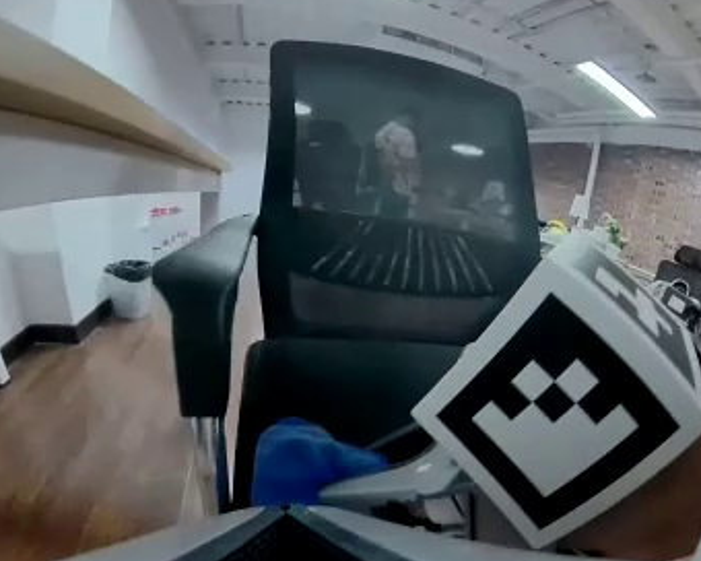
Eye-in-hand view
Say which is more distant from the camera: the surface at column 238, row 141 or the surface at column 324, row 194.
The surface at column 238, row 141 is further away.

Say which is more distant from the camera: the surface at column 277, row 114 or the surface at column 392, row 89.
The surface at column 392, row 89 is further away.

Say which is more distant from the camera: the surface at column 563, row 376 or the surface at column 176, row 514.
The surface at column 176, row 514 is further away.

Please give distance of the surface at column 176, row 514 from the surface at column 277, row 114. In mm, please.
Estimated: 861 millimetres.

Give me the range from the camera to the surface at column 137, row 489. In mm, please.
About 539 millimetres.

